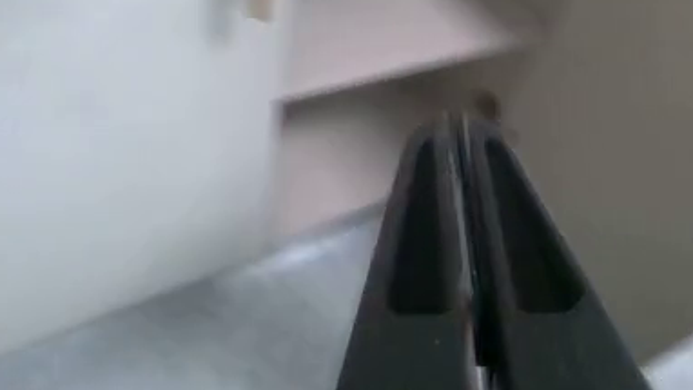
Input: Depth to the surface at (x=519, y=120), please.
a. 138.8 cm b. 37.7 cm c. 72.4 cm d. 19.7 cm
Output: c
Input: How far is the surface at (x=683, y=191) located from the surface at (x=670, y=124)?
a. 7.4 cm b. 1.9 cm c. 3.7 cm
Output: a
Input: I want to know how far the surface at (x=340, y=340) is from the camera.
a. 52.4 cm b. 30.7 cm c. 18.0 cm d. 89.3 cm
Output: d
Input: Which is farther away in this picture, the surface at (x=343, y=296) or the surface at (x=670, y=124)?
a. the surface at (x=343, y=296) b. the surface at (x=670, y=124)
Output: a
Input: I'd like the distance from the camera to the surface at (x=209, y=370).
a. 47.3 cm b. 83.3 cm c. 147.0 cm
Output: b
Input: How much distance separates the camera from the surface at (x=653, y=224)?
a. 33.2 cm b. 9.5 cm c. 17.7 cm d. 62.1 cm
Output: d
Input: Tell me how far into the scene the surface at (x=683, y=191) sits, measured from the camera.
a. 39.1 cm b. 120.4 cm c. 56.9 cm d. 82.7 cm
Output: c
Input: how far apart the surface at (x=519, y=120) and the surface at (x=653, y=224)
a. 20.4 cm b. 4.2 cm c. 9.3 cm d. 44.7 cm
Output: a
